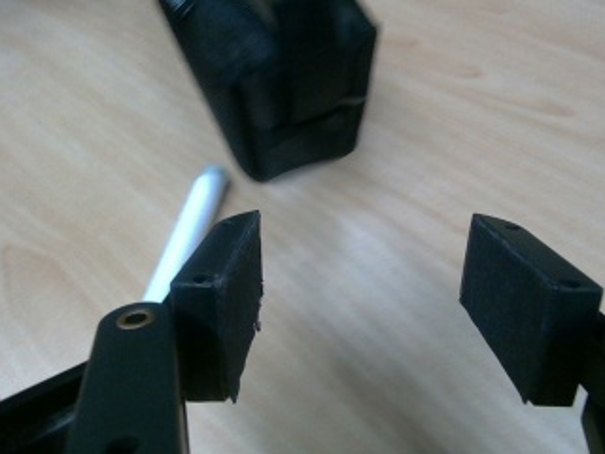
Q1. From where the camera stands, is the pen at column 186, row 231 or the pouch at column 276, row 86 closer?
A1. The pouch

Q2. What's farther from the viewpoint: the surface at column 169, row 146 or the surface at column 199, row 396?
A2. The surface at column 169, row 146

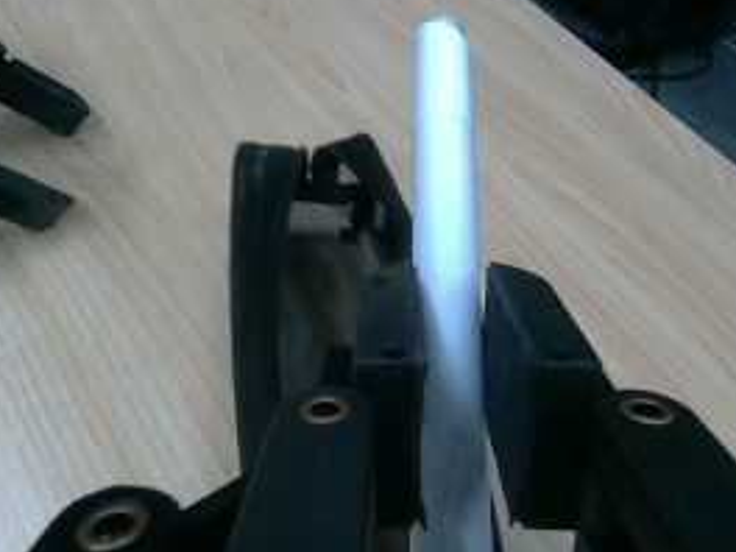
Q3. From where the camera stands, is the pen at column 444, row 165 or the open case at column 260, row 277 closer?
A3. The pen

Q4. What's farther from the viewpoint: the surface at column 361, row 260 or the surface at column 522, row 140?
A4. The surface at column 522, row 140

